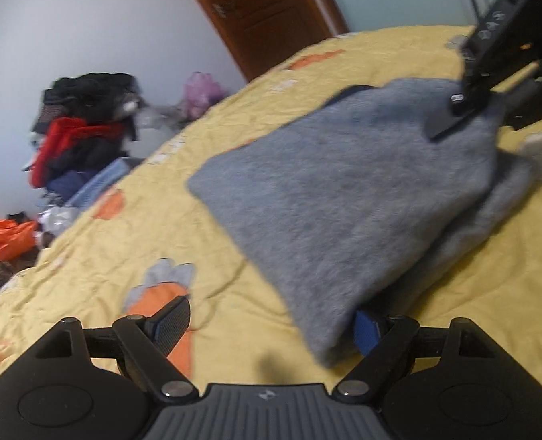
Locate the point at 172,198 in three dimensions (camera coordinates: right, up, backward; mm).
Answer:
(-147, 33, -432)

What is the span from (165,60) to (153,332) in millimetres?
2470

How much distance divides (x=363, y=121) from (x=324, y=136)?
0.111 ft

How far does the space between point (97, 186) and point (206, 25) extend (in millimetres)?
1852

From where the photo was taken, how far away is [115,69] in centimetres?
191.6

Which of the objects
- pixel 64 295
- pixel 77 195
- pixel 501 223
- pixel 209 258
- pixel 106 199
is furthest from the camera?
pixel 77 195

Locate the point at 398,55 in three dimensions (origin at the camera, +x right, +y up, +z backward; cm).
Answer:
(22.7, 29.4, -44.1)

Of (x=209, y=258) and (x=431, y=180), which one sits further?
(x=209, y=258)

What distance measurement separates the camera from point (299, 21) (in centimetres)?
217.0

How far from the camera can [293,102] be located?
0.49 metres

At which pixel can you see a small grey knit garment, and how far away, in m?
(333,187), 0.183 m

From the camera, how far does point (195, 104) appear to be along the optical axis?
1.99 metres

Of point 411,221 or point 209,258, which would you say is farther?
point 209,258

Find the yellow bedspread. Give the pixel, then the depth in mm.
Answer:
(172, 243), 328 mm

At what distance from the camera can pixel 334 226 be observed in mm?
161

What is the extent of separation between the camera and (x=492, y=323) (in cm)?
11.1

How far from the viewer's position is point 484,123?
146 mm

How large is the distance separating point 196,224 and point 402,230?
0.24 meters

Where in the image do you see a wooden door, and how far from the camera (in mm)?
[260, 11], 2023 mm

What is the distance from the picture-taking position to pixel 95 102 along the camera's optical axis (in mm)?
1659
